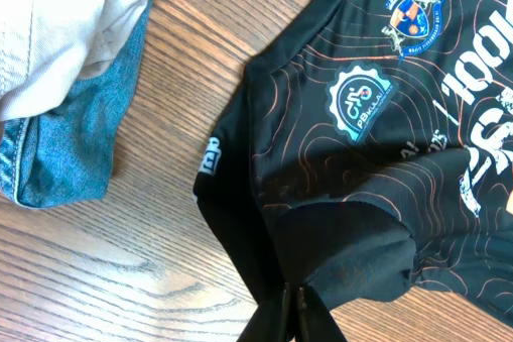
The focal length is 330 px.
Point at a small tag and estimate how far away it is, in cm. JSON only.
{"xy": [212, 152], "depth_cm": 21.7}
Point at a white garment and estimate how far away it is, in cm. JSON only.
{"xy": [46, 41], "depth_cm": 11.6}
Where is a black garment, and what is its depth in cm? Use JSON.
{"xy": [407, 169], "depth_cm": 23.5}
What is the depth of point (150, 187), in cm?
21.7
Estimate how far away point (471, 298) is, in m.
0.289
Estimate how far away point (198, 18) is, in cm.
20.3
